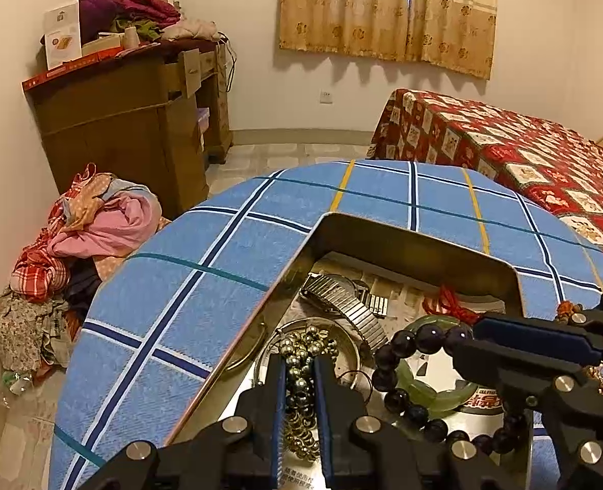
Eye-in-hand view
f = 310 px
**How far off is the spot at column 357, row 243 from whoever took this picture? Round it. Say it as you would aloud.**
Twenty-four centimetres

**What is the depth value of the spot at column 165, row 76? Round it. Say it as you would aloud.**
Eighty-five centimetres

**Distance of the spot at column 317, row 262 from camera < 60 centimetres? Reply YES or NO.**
YES

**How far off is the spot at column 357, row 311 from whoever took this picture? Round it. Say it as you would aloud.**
Eighteen centimetres

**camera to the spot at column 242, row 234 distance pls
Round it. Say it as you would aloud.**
Twenty-seven centimetres

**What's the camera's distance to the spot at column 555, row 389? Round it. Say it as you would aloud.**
Seven centimetres

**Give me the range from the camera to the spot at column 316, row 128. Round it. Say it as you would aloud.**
Two hundred seventeen centimetres

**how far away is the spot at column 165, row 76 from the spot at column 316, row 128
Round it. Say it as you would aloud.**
One hundred forty-five centimetres

